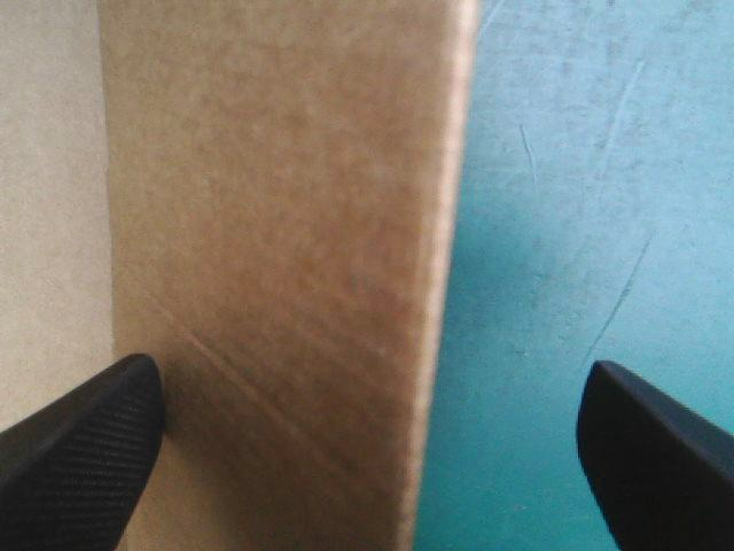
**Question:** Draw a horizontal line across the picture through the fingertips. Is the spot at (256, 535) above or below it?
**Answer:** below

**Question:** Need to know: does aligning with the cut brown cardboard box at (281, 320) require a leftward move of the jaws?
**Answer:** yes

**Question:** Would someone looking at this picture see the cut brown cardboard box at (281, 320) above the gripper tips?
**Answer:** yes

